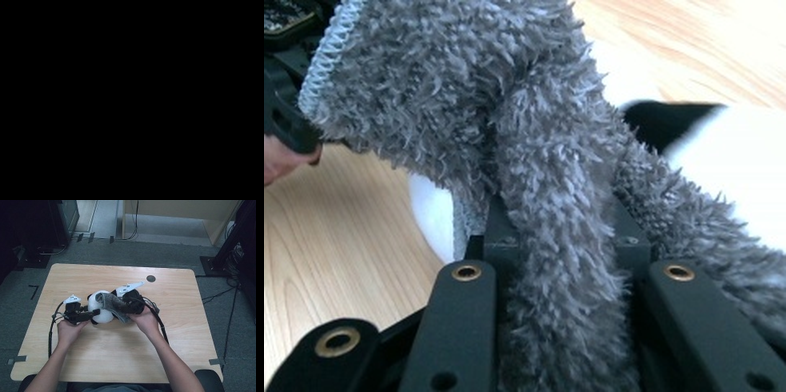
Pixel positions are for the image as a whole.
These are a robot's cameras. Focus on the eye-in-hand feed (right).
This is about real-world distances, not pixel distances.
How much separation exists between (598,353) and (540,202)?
0.106ft

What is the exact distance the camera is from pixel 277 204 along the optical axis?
26.1 cm

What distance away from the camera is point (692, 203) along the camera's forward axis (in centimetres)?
9.3

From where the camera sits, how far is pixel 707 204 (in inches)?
3.65

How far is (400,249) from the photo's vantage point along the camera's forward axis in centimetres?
23.4

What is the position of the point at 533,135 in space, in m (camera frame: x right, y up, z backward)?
(0.002, 0.014, -0.080)

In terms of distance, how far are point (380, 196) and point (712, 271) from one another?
0.23 meters

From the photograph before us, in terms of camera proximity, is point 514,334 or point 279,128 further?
point 279,128

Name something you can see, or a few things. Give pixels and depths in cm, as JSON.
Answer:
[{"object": "plush", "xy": [767, 171], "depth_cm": 23.9}, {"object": "cloth", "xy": [545, 147], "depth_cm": 7.9}]

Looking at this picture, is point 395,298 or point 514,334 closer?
point 514,334

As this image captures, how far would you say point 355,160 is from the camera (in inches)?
10.80

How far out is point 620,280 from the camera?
7.4 cm

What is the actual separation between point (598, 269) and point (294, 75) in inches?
5.76

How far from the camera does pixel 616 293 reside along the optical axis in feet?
0.24

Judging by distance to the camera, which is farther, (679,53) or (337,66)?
(679,53)

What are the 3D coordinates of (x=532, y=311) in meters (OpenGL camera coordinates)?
(0.001, -0.023, -0.072)

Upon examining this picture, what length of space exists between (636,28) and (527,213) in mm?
304

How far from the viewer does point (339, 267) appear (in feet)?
0.76
